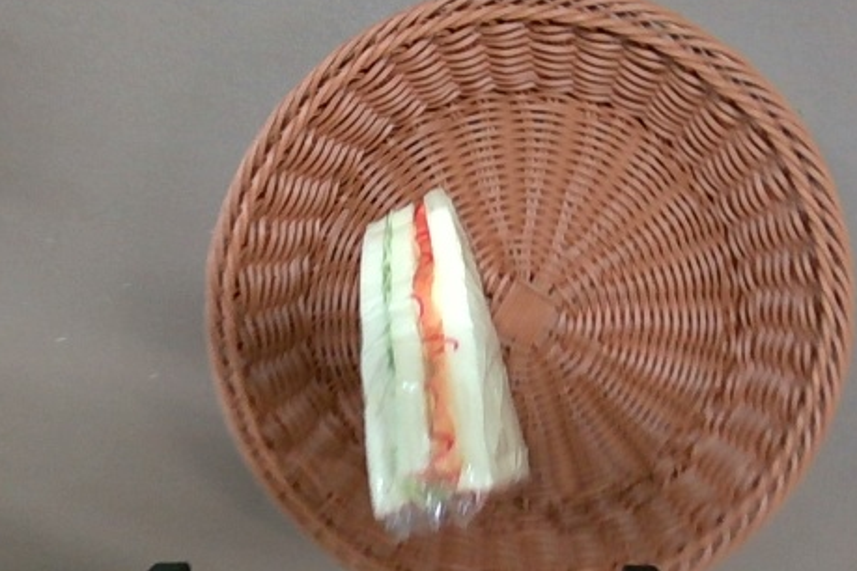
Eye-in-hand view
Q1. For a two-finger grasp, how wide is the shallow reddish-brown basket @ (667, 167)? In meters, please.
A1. I'd put it at 0.288 m.

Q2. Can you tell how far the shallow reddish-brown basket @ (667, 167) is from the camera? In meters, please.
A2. Somewhere near 0.352 m.

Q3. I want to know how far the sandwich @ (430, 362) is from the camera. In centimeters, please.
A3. It's roughly 28.8 cm from the lens.

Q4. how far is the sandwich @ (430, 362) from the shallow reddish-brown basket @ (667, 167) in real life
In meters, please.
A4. The distance is about 0.160 m.

